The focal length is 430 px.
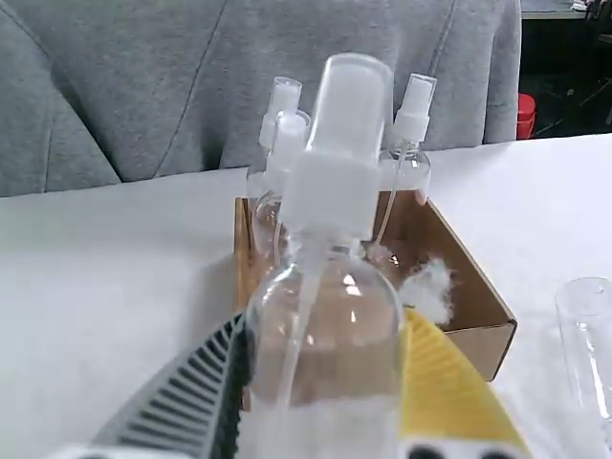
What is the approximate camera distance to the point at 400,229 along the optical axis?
0.37m

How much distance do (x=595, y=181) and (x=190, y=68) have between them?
1.393 ft

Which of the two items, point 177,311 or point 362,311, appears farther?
point 177,311

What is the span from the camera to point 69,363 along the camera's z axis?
0.920ft

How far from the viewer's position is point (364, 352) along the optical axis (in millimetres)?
100

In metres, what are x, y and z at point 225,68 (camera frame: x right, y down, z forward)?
(-0.079, -0.156, 0.416)

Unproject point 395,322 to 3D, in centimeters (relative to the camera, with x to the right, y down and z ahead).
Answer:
(2.1, 2.2, 10.5)

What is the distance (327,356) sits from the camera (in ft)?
0.32

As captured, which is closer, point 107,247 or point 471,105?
point 107,247

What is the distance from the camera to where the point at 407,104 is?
29.4 centimetres

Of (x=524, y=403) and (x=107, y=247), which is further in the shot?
(x=107, y=247)

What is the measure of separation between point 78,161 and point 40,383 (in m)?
0.25

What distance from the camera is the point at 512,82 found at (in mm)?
495

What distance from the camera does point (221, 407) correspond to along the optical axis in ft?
0.28

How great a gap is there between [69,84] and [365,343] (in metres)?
0.40

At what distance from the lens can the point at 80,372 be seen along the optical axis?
274mm

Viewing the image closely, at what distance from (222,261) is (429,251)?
0.562 ft

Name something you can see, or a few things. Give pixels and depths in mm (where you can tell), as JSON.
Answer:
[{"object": "bottle", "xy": [325, 326], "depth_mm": 100}, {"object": "clear cylinder", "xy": [588, 335]}]
